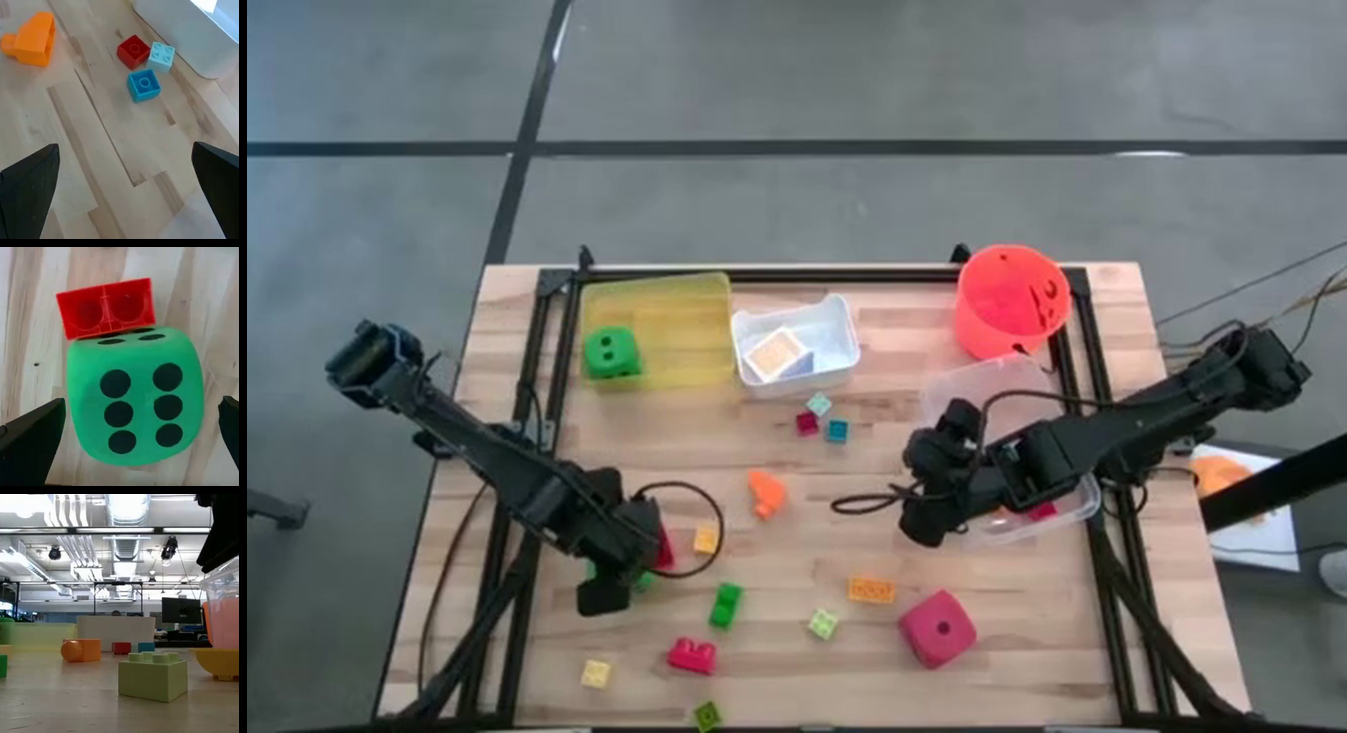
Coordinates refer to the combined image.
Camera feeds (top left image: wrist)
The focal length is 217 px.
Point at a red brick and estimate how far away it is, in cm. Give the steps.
Pixel: (133, 51)
Opposite edges: (122, 62), (143, 42)
Apparent span = sqrt((143 - 122)^2 + (62 - 42)^2) = 29 px
Real span: about 3.8 cm
Depth = focal length * real span / apparent span = 217 * 3.8 / 29 = 28.4 cm
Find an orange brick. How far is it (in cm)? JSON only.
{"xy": [30, 40], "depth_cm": 26.0}
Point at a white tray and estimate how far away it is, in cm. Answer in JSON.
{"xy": [211, 49], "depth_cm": 26.1}
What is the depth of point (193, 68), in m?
0.306
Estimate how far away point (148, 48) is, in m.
0.285
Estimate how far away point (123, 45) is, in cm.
28.5
